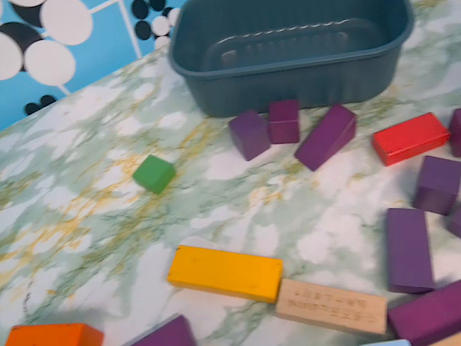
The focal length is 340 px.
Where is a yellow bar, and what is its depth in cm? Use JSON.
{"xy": [215, 271], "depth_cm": 26.7}
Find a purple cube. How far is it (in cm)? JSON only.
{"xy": [440, 175], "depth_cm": 26.4}
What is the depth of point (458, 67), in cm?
36.3
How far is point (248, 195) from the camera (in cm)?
31.9
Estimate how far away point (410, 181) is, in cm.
30.0
